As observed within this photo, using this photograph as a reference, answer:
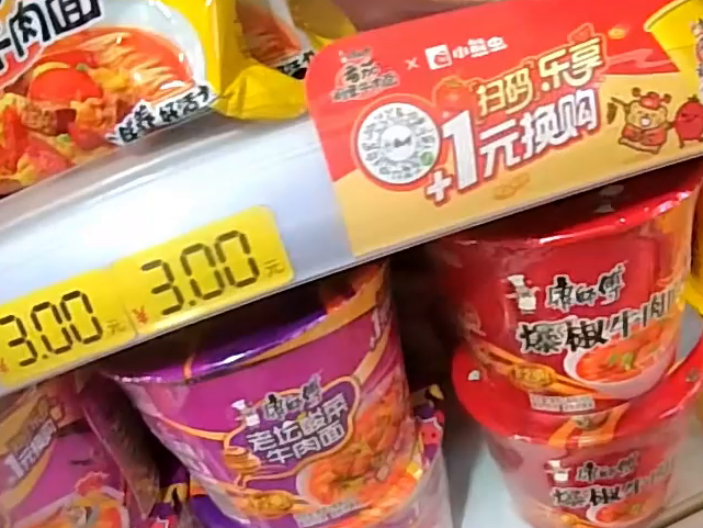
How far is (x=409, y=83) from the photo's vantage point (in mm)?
186

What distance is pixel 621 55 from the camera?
188mm

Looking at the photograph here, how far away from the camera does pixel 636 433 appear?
275mm

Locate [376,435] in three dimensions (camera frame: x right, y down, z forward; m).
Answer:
(0.009, 0.070, 0.268)

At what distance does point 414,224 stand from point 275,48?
0.083 metres

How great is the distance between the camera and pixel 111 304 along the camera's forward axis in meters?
0.188

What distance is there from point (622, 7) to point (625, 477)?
221 millimetres

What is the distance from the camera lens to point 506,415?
0.310m

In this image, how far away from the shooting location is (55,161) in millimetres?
208

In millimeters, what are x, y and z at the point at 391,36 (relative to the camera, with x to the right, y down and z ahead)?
(10, -65, 184)

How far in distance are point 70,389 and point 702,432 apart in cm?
35.5

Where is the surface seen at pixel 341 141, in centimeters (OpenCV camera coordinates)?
(-0.3, -3.4, 18.5)

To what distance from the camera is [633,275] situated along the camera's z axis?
0.242 meters

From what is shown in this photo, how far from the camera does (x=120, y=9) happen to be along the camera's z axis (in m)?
0.184

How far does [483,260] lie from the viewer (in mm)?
251
